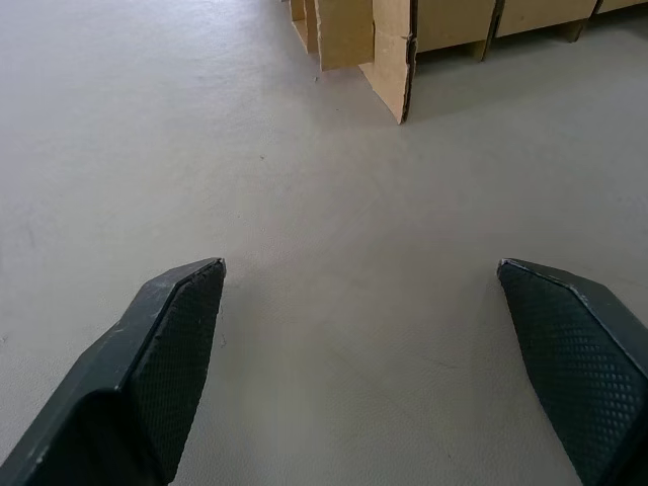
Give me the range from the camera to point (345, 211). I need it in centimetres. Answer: 12.1
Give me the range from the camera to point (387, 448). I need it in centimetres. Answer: 8.2
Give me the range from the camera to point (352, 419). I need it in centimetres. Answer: 8.5
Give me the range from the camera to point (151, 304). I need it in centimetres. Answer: 7.0
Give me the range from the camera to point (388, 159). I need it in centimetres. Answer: 13.3
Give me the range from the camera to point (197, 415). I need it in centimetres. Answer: 8.7
